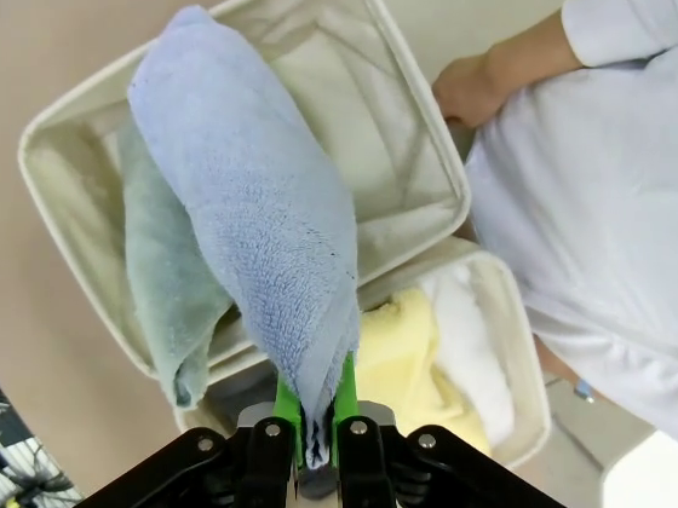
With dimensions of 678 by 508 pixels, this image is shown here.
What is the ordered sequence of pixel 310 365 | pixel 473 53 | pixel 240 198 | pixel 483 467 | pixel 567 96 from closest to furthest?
pixel 483 467 → pixel 310 365 → pixel 240 198 → pixel 567 96 → pixel 473 53

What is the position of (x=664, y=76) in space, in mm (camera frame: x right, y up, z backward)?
(237, 127, -239)

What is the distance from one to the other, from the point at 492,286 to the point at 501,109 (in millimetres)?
199

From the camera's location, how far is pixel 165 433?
1.501 ft

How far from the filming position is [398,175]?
16.18 inches

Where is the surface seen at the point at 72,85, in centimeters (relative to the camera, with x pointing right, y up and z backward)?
(-26.3, 16.8, -35.9)

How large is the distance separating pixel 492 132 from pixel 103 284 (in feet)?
1.27

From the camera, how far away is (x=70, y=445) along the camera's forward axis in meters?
0.45

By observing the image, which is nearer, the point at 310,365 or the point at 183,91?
the point at 310,365

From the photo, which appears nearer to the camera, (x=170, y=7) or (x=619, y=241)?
(x=619, y=241)

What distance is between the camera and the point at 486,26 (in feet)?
3.97

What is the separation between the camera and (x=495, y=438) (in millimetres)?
397

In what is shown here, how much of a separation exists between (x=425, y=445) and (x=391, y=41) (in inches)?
11.07

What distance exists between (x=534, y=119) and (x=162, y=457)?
40.2 cm

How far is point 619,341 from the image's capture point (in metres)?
0.30

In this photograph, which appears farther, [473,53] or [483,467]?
[473,53]

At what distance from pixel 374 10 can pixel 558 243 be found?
24.1 centimetres

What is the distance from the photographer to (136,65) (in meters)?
0.26

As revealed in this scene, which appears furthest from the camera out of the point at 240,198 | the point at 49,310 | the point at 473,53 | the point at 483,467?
the point at 473,53

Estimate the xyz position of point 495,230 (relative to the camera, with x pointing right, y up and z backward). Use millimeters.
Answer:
(157, 23, -423)

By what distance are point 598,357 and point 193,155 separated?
352mm

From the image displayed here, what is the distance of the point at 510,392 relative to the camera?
0.40 metres

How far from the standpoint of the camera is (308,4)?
0.30 meters
